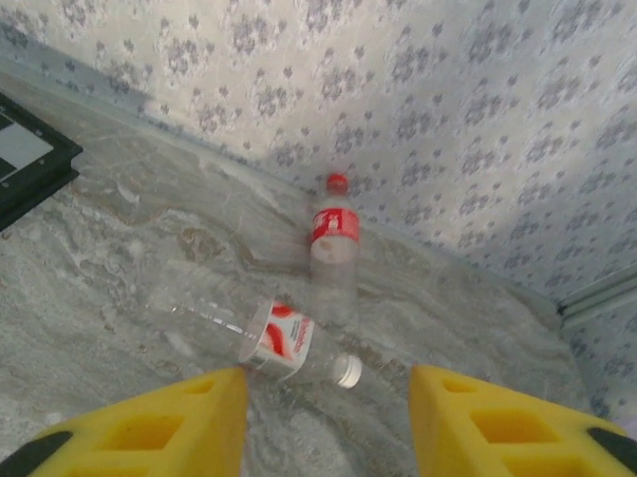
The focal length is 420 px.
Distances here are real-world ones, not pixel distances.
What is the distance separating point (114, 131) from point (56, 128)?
6.1cm

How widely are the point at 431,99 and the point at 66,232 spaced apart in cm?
43.6

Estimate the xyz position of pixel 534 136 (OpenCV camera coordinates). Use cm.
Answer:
(28.6, -13.5, 54.3)

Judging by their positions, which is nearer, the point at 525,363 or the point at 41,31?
the point at 41,31

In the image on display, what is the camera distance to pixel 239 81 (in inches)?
19.87

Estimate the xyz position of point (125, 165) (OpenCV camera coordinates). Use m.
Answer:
(-0.225, -0.085, 0.480)

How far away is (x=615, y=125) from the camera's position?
52.4 cm

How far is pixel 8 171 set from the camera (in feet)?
1.20

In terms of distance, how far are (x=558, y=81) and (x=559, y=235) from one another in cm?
30.5

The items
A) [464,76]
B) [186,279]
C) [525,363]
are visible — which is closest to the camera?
[186,279]

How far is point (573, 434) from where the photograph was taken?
0.06 metres

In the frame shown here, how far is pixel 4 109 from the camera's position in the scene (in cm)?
39.6

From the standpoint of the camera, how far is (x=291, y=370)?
1.307 ft

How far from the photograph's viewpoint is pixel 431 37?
452mm

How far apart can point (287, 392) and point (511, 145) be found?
0.43 meters

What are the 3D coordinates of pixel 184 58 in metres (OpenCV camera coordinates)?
(-0.159, -0.213, 0.485)

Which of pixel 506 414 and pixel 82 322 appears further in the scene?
pixel 82 322

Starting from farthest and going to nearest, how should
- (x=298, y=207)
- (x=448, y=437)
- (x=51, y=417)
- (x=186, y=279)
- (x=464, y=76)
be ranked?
1. (x=298, y=207)
2. (x=464, y=76)
3. (x=186, y=279)
4. (x=51, y=417)
5. (x=448, y=437)

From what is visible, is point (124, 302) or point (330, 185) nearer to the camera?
point (124, 302)

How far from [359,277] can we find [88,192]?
34.7cm

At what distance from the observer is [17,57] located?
49.2 centimetres

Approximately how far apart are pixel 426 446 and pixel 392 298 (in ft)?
1.69

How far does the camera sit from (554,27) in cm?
43.5
